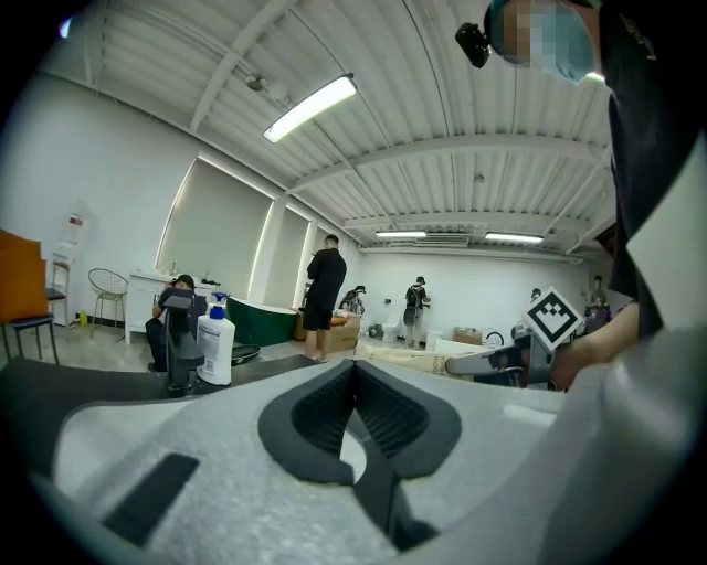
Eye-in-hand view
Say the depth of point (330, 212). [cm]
390
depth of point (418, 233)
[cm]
350
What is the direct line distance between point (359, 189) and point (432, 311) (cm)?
344
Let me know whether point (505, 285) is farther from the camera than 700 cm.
No.
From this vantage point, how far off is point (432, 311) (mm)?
4112
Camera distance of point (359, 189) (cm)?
293
